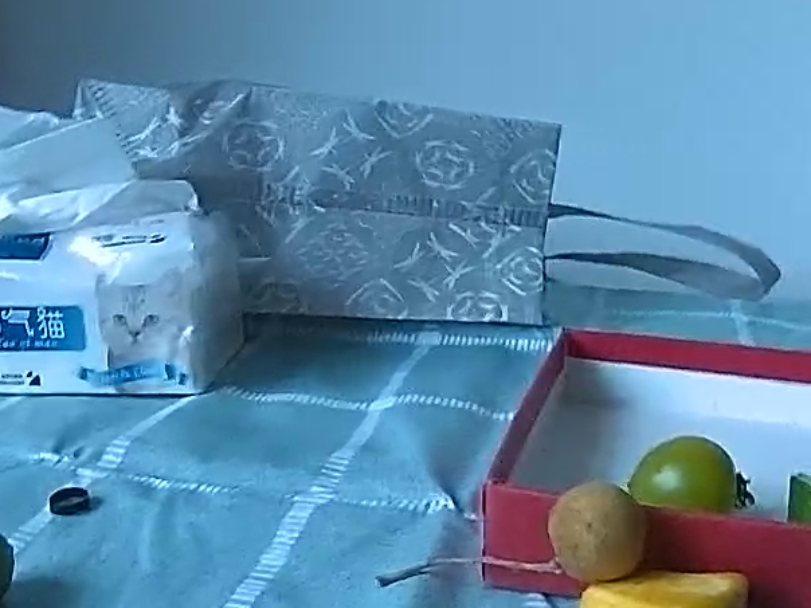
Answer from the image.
Suppose a fan blew on the tissue pack from the side that faces the centre of the picture. Which way would it get pushed, left or right?
left
Towing the brown fruit located at (598, 532) and the tissue pack away from the lens together, is the tissue pack the trailing one?
no
A rope from the camera is just long enough to reach the brown fruit located at (598, 532). Would it reach the tissue pack too?
no
Scanning upward from the bottom edge of the image, which of the tissue pack or the brown fruit located at (598, 532) do you hit first?
the brown fruit
Which half of the photo could you skip when looking for the tissue pack, right or left?
right
